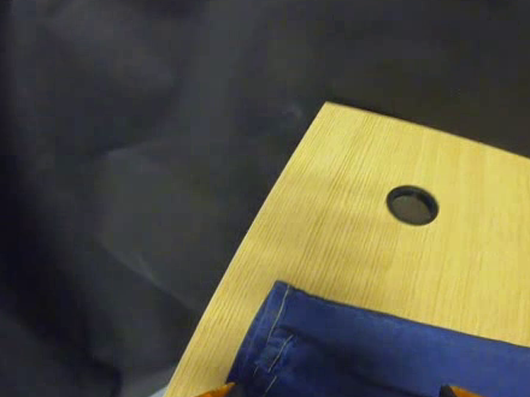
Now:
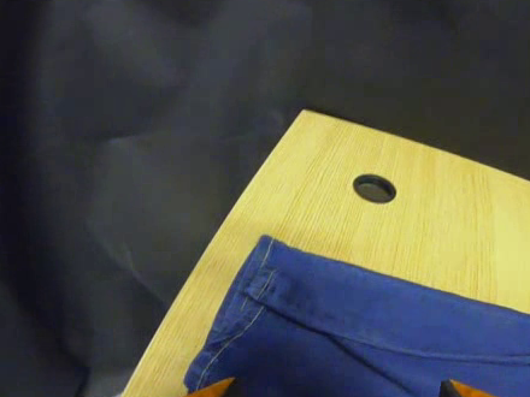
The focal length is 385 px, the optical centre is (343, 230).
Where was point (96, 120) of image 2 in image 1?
[98, 133]
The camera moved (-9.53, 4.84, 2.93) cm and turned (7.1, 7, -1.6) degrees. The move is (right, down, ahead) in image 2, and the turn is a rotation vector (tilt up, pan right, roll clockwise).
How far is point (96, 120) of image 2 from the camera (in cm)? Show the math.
Same point in image 1: (98, 133)
Lens distortion: too large to triangulate
Depth by eye: about 43.0 cm
